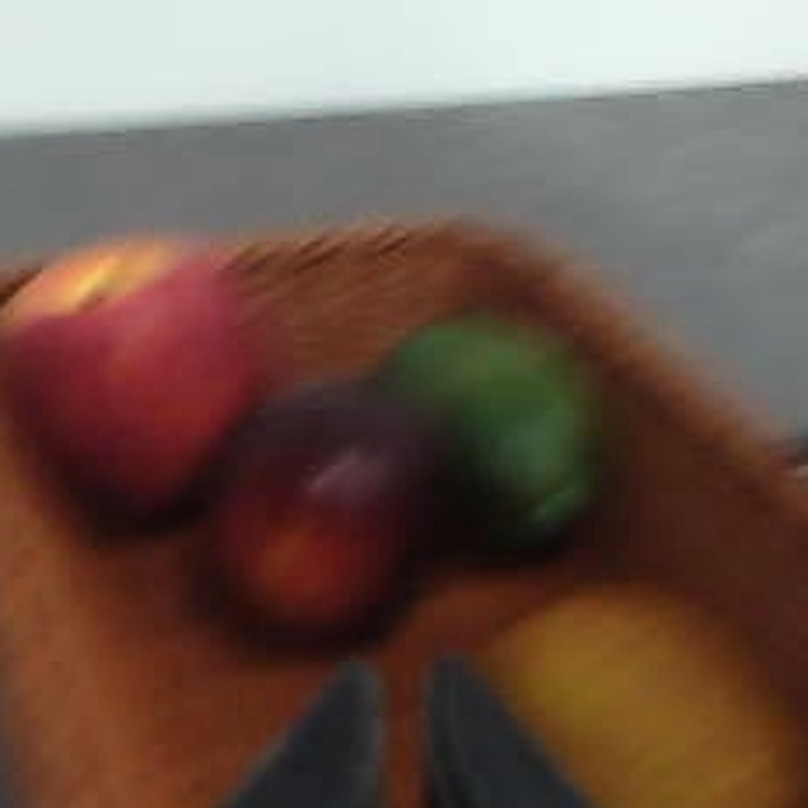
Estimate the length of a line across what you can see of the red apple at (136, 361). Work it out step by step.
Real size ≈ 6.4 cm
Opposite edges: (43, 444), (229, 280)
Size in pixels = √((229 − 43)² + (444 − 280)²) = 248 px
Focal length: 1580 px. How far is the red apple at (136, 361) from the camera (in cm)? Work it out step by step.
Depth = focal length × real size ÷ size in pixels = 1580 × 6.4 ÷ 248 = 40.8 cm
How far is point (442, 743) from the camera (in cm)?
10.6
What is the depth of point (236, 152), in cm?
74.0
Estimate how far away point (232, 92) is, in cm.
78.0
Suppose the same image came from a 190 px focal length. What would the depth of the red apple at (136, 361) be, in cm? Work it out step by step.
Depth = focal length × real size ÷ size in pixels = 190 × 6.4 ÷ 248 = 4.9 cm
